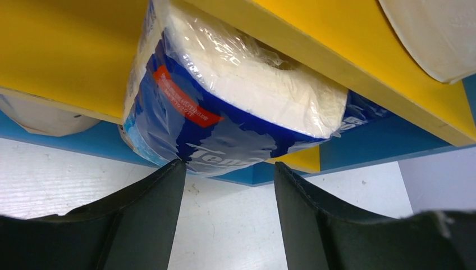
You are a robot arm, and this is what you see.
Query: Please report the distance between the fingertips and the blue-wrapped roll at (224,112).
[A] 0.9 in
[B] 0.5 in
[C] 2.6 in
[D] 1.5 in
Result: C
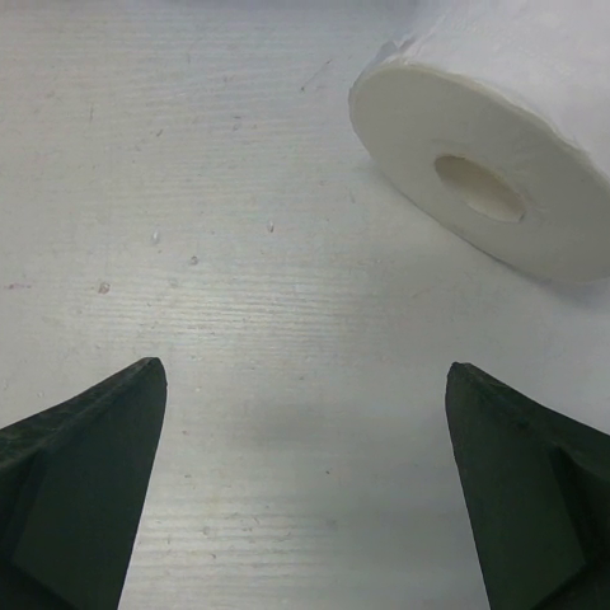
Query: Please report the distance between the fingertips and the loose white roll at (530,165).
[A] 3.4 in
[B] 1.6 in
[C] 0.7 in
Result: A
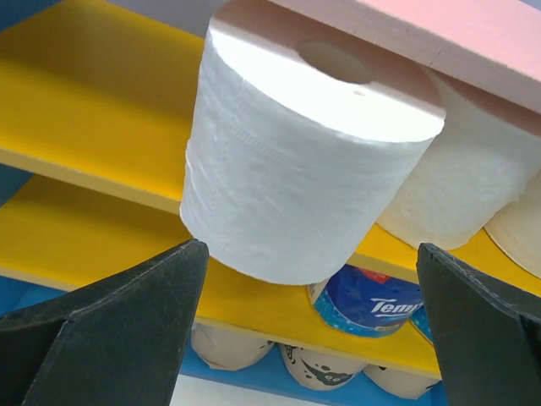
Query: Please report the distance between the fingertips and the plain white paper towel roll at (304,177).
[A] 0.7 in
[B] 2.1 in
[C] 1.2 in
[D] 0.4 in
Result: C
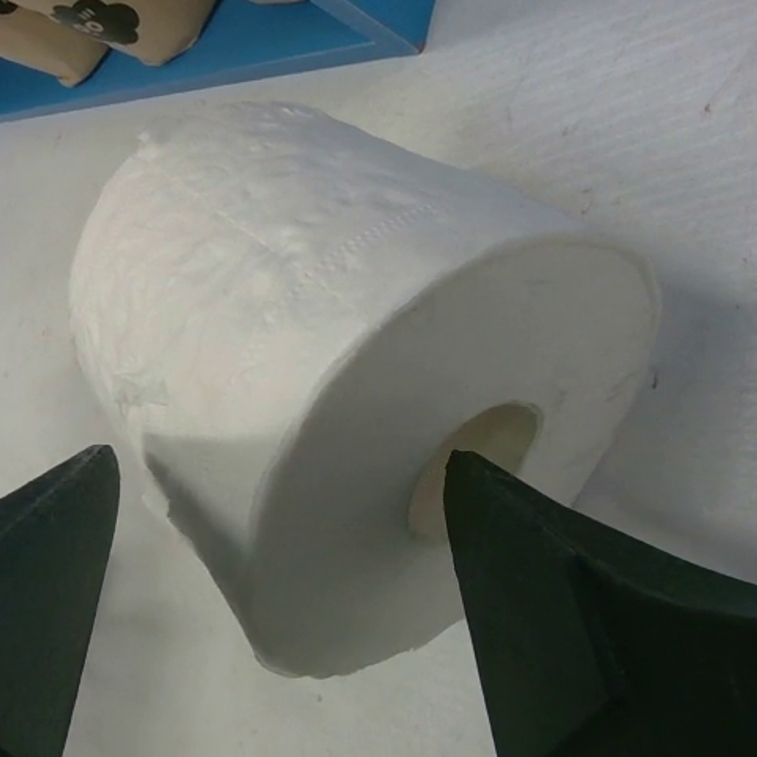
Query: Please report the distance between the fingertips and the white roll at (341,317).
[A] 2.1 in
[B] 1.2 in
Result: A
